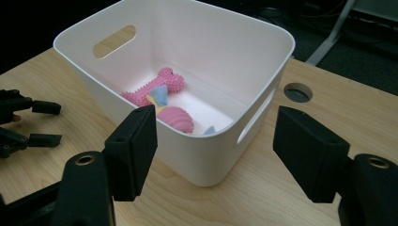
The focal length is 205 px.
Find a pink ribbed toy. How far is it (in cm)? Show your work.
Position in the image: (176, 117)
Endpoints: (162, 109), (193, 127)
Apparent size = sqrt((193 - 162)**2 + (127 - 109)**2) = 36 px
True size ~ 5.3 cm
Depth = focal length * true size / apparent size = 205 * 5.3 / 36 = 30.2 cm
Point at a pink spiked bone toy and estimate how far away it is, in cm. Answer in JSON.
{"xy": [152, 87], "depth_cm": 34.9}
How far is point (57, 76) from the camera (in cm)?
44.2
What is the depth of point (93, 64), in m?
0.313
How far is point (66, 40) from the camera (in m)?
0.264
